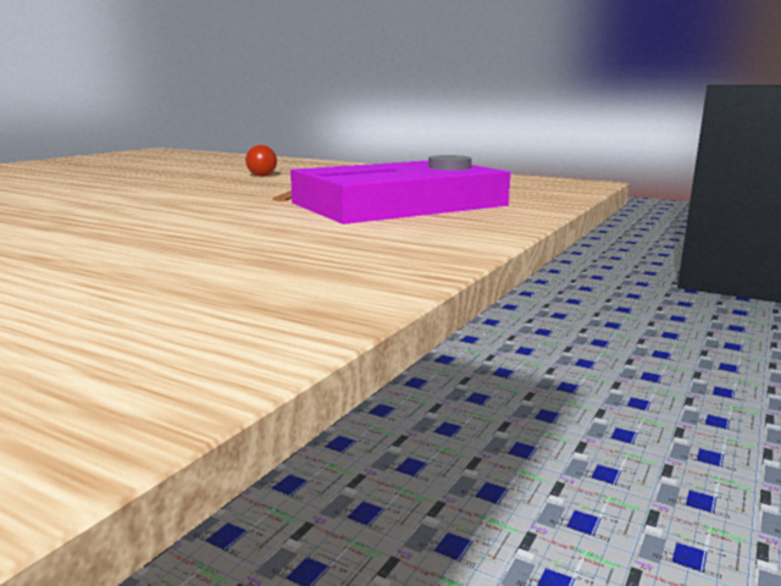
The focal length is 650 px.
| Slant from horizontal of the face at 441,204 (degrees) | 90° |
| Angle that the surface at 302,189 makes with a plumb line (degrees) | 0° |
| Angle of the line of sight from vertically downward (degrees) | 72° |
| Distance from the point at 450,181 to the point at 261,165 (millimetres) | 330 mm |
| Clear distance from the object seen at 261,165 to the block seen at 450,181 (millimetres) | 192 mm |
